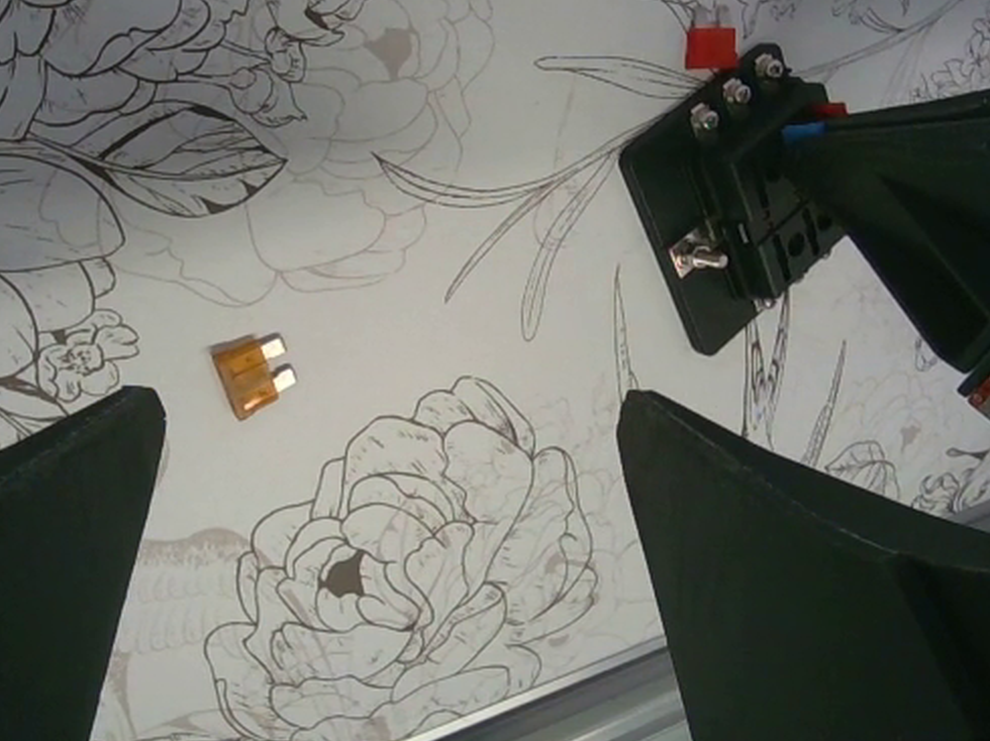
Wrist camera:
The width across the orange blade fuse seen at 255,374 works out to 2 cm.
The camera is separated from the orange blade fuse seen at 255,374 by 21 cm.
